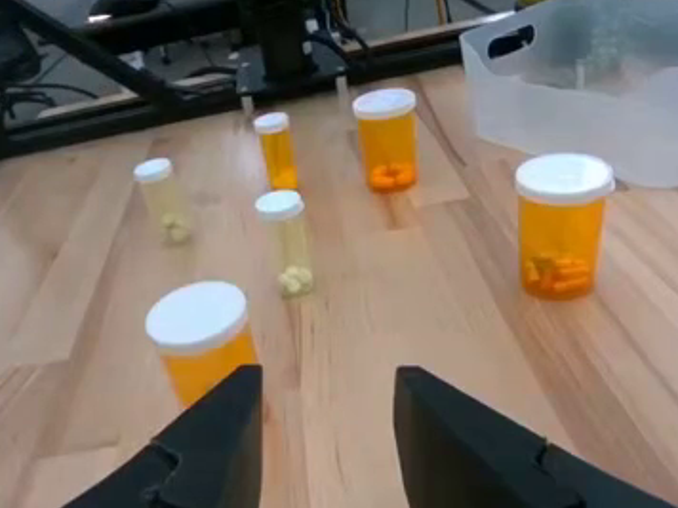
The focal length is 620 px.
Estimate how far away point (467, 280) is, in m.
0.36
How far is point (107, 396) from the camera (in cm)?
33.6
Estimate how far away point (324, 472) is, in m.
0.27
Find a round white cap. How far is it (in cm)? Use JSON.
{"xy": [381, 105], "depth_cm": 43.9}
